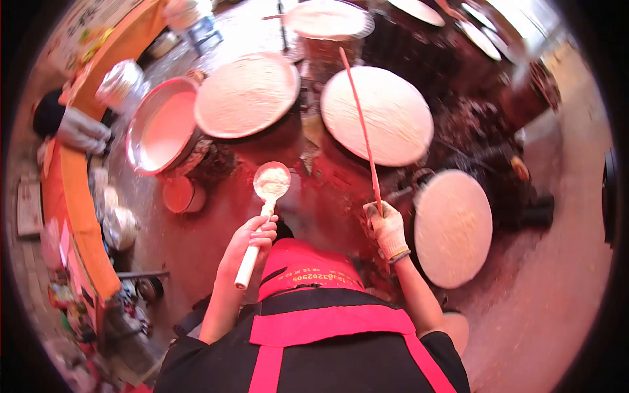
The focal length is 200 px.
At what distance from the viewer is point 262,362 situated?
0.486ft

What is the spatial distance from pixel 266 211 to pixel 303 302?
221 millimetres

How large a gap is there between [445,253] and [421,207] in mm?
173

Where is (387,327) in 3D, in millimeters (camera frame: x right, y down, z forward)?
(99, 168, 210)

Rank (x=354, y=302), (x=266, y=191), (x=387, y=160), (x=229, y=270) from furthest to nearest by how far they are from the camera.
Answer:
(x=387, y=160) > (x=266, y=191) > (x=229, y=270) > (x=354, y=302)

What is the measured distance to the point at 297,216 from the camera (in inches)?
52.67

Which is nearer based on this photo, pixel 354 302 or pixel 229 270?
pixel 354 302

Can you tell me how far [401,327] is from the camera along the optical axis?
217mm

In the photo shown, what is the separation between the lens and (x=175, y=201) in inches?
44.76

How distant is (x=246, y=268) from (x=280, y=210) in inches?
40.17

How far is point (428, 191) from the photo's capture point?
0.54 metres

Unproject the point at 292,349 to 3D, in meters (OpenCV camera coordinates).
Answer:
(-0.021, 0.164, 0.174)

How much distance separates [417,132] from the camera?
56.7cm

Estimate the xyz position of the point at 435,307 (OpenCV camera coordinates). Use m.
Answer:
(0.264, 0.232, 0.322)

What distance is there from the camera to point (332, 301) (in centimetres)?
25.3

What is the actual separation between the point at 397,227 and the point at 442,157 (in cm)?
120.6

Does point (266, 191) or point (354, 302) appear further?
point (266, 191)

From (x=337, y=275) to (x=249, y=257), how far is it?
233 millimetres

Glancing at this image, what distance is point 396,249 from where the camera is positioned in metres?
0.38

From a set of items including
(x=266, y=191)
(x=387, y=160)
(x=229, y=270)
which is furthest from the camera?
(x=387, y=160)

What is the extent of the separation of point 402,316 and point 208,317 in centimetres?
33.2

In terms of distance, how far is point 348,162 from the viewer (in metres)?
0.65

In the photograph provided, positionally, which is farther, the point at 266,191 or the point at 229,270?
the point at 266,191
